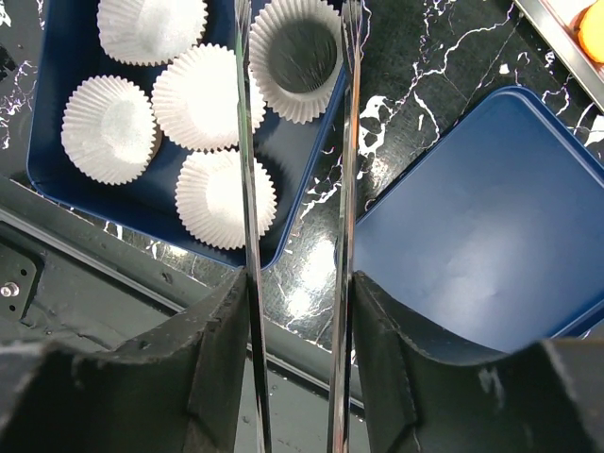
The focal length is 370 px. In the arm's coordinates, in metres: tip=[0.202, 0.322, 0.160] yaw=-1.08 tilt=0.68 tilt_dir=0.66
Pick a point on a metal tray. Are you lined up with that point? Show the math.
Metal tray: at (552, 18)
Spot straight below the gripper: (328, 218)
Offset right in the image ≈ 0.145 m
Offset up in the image ≈ 0.135 m
Image right, in the arm's axes = (cos(yaw), sin(yaw)) = (cos(-1.08), sin(-1.08)) = (0.471, -0.882)
Image up, in the arm's axes = (-sin(yaw), cos(yaw)) = (0.882, 0.471)
Move = offset right · image right + offset up · image up = 0.145 · (0.471, -0.882) + 0.135 · (0.882, 0.471) = (0.187, -0.064) m
Goal = tip + move = (0.202, 0.322) + (0.187, -0.064) = (0.389, 0.258) m
Length of the move = √(0.187² + (-0.064)²) = 0.198 m
Lined up (within 0.02 m)? 0.198 ≥ 0.02, so no
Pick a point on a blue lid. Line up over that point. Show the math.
Blue lid: at (485, 240)
Spot straight below the gripper: (328, 218)
Offset right in the image ≈ 0.121 m
Offset up in the image ≈ -0.015 m
Image right, in the arm's axes = (cos(yaw), sin(yaw)) = (cos(-1.08), sin(-1.08)) = (0.471, -0.882)
Image up, in the arm's axes = (-sin(yaw), cos(yaw)) = (0.882, 0.471)
Move = offset right · image right + offset up · image up = 0.121 · (0.471, -0.882) + (-0.015) · (0.882, 0.471) = (0.044, -0.114) m
Goal = tip + move = (0.202, 0.322) + (0.044, -0.114) = (0.246, 0.208) m
Length of the move = √(0.044² + (-0.114)²) = 0.122 m
Lined up before the move (within 0.02 m)? 0.122 ≥ 0.02, so no
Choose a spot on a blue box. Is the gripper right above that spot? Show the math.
Blue box: at (142, 205)
Spot straight below the gripper: (328, 218)
Offset right in the image ≈ -0.152 m
Offset up in the image ≈ 0.011 m
Image right, in the arm's axes = (cos(yaw), sin(yaw)) = (cos(-1.08), sin(-1.08)) = (0.471, -0.882)
Image up, in the arm's axes = (-sin(yaw), cos(yaw)) = (0.882, 0.471)
Move = offset right · image right + offset up · image up = -0.152 · (0.471, -0.882) + 0.011 · (0.882, 0.471) = (-0.062, 0.139) m
Goal = tip + move = (0.202, 0.322) + (-0.062, 0.139) = (0.140, 0.461) m
Length of the move = √((-0.062)² + 0.139²) = 0.152 m
Lined up (within 0.02 m)? 0.152 ≥ 0.02, so no
